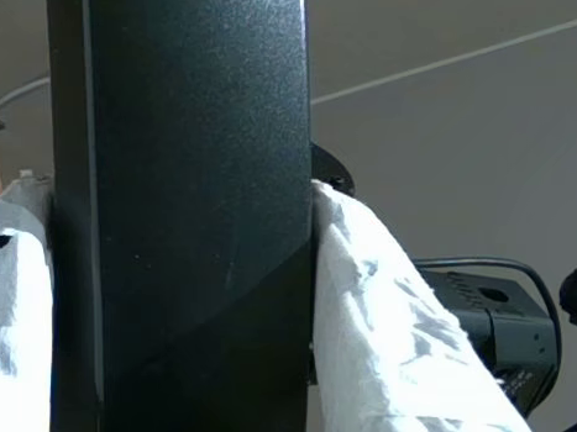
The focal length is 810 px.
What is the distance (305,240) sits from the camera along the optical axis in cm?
13.6

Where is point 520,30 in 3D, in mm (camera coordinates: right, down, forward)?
(277, -226, 1077)

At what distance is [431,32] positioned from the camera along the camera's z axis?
1047 mm

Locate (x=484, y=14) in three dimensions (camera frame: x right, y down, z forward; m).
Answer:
(0.225, -0.237, 1.031)

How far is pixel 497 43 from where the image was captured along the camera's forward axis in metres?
1.096

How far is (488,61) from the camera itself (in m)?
1.082

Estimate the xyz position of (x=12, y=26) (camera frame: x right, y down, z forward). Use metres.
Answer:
(-0.286, -0.201, 0.815)

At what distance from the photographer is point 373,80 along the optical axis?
112.4cm

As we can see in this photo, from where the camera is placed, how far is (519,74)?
1.059 meters

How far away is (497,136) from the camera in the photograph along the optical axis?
40.77 inches

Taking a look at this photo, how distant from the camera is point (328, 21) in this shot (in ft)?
3.222

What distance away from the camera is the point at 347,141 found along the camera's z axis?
1.108 m
